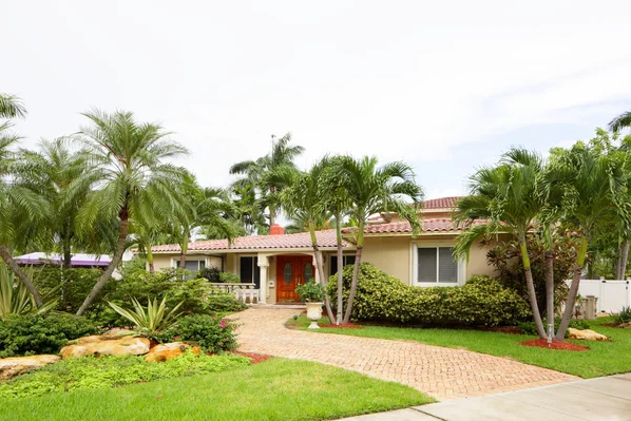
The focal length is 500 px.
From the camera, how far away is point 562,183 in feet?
38.3

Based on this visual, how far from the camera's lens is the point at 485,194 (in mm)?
12789

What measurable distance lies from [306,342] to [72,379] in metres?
5.73

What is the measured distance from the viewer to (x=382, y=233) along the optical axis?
17.5 meters

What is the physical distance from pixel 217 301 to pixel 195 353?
331 centimetres

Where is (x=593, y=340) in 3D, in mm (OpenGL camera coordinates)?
(7506, -3504, -13488)

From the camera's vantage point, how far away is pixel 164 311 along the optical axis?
1148 cm

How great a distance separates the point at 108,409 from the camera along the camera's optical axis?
6249 millimetres

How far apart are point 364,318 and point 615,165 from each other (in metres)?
8.71

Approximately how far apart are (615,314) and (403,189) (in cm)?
1077

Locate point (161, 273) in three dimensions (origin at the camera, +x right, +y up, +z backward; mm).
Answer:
(-4042, -1667, -13150)

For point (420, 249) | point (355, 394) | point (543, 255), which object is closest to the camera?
point (355, 394)

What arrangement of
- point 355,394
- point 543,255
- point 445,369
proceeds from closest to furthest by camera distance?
point 355,394, point 445,369, point 543,255

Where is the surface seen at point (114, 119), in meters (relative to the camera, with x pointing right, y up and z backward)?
(-4.72, 2.13, -11.72)

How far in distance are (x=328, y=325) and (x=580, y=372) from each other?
7.94 metres

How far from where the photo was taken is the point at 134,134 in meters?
11.7

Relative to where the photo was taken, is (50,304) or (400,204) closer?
(50,304)

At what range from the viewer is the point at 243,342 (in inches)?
481

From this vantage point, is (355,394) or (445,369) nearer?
(355,394)

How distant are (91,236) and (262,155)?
2562cm

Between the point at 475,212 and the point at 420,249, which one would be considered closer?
the point at 475,212

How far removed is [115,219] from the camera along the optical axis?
14508 millimetres

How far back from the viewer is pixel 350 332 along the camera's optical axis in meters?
14.1
